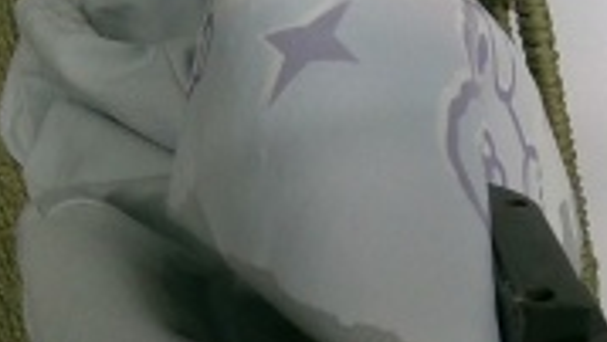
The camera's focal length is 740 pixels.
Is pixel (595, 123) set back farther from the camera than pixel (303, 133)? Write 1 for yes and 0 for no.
1
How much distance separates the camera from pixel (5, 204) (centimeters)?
30.8 centimetres
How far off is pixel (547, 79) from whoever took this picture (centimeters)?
19.3 centimetres
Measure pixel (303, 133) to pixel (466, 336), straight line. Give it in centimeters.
3.2 centimetres
